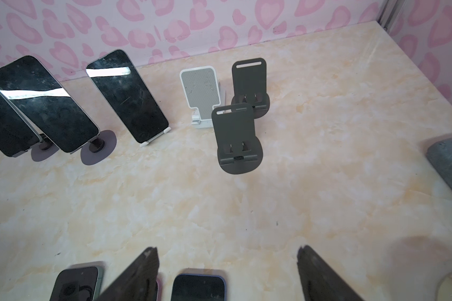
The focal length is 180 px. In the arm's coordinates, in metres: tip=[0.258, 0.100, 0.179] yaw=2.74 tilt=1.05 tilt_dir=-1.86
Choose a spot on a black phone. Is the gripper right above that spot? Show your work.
Black phone: at (198, 292)
Going straight down, the gripper lands at: (250, 270)
Gap right in the image ≈ -0.066 m
Gap up in the image ≈ -0.023 m
Image right, in the arm's axes = (cos(yaw), sin(yaw)) = (cos(2.74), sin(2.74)) = (-0.920, 0.391)
Image up, in the arm's axes = (-sin(yaw), cos(yaw)) = (-0.391, -0.920)
Move = gap right * image right + gap up * image up = -0.066 * (-0.920, 0.391) + (-0.023) * (-0.391, -0.920) = (0.070, -0.005) m
New position = tip + move = (0.258, 0.100) + (0.070, -0.005) = (0.328, 0.095) m
Distance to move = sqrt(0.070^2 + (-0.005)^2) = 0.070 m
Lined up (within 0.02 m)? 0.070 >= 0.02, so no
